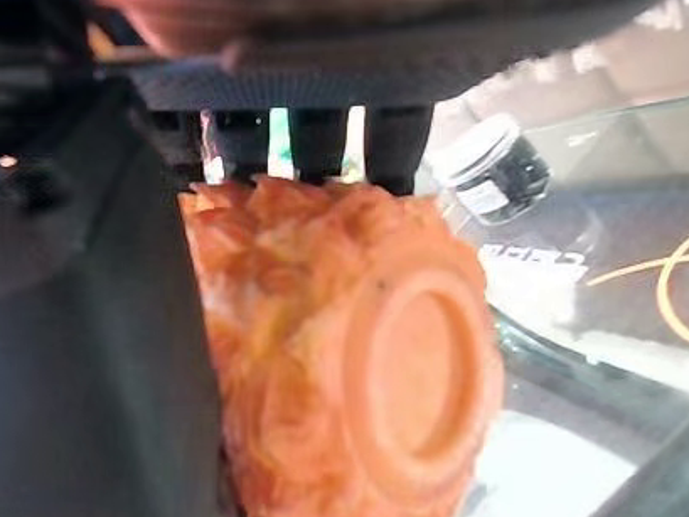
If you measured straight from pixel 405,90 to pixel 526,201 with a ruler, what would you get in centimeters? 33.9
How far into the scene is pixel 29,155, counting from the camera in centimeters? 4.0
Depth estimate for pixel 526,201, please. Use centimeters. 39.1
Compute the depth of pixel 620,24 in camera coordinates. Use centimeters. 5.7
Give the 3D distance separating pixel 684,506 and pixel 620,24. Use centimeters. 21.0
